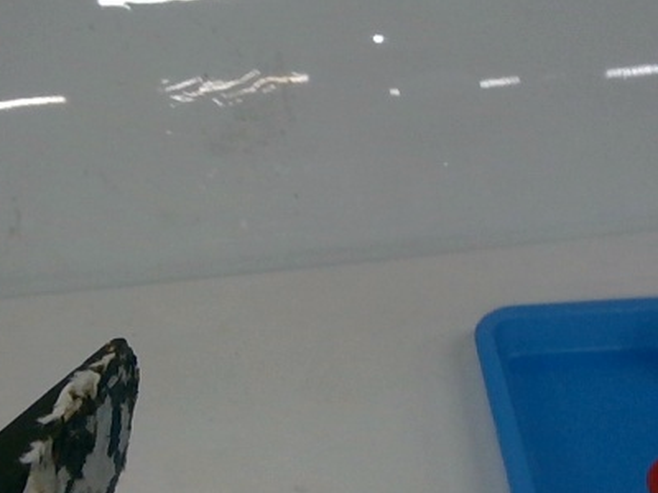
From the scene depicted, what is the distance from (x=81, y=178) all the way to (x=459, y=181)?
1.162ft

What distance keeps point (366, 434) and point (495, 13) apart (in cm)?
39.2

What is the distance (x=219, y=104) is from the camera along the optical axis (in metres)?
0.608

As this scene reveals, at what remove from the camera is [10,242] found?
63.8 cm

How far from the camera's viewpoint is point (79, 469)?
8.4 cm

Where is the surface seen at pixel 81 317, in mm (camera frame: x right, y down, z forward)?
(-212, 61, 586)

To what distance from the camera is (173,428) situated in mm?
470

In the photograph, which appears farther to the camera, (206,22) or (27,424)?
(206,22)

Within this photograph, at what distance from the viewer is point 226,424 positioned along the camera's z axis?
468 millimetres

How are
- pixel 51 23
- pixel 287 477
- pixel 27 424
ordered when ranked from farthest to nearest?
pixel 51 23 → pixel 287 477 → pixel 27 424

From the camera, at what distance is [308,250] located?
647 millimetres

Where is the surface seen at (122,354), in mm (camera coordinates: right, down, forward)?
(-29, 15, 96)

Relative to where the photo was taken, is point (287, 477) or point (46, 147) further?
point (46, 147)

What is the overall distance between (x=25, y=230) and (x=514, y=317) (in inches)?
17.69

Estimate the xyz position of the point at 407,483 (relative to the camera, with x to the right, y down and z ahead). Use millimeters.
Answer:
(48, 144, 410)

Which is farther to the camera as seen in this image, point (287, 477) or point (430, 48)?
point (430, 48)

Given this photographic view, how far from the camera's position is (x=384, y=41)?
599 mm

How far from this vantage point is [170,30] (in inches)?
23.22

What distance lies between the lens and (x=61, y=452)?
0.261ft

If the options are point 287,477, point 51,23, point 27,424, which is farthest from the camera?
point 51,23

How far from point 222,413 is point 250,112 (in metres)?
0.276

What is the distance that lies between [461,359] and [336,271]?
158 millimetres

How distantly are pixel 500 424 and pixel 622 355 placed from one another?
134 mm
